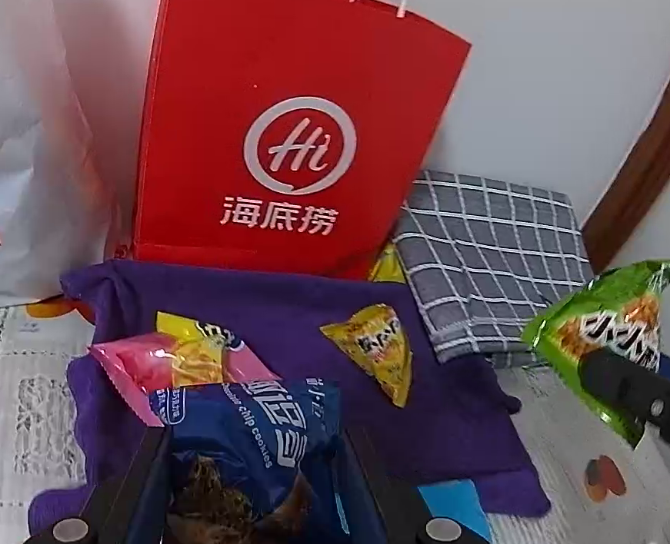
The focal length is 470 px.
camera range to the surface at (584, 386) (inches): 6
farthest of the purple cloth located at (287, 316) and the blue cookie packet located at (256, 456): purple cloth
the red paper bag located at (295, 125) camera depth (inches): 13
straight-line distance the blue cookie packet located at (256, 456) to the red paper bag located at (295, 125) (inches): 11
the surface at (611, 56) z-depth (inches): 19
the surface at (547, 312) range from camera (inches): 7
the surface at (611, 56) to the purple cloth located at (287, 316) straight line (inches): 21
